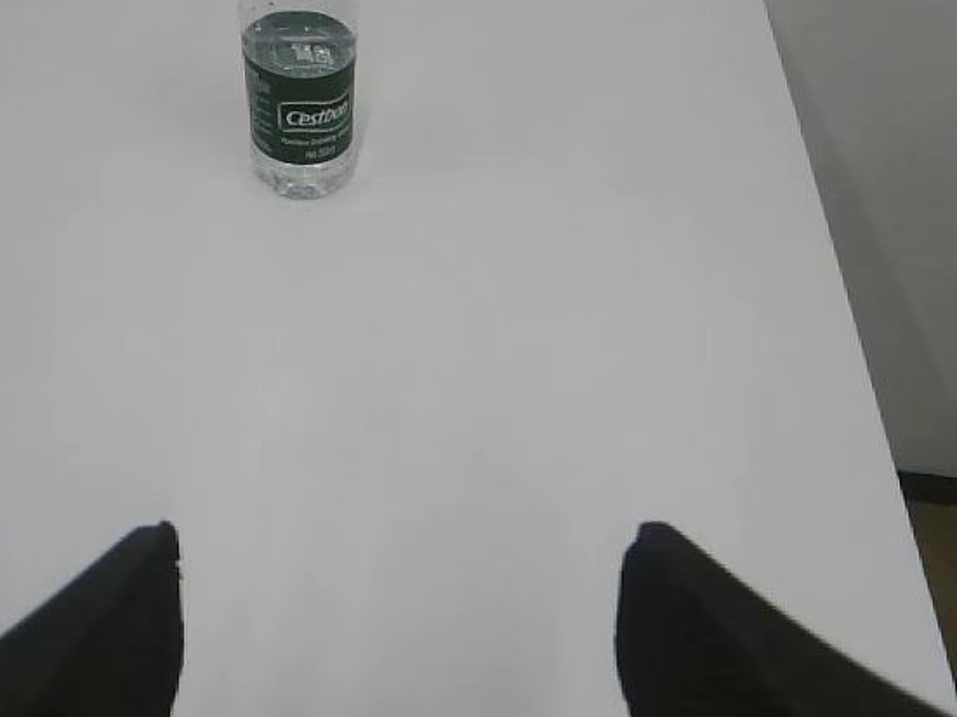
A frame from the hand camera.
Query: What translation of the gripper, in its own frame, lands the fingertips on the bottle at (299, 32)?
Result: Left: 4.0cm, up: 5.3cm and forward: 34.4cm.
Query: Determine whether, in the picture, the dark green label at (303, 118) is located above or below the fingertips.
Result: Above.
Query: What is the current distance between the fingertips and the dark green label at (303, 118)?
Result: About 36.2cm.
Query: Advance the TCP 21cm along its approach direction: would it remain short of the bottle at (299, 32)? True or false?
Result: True.
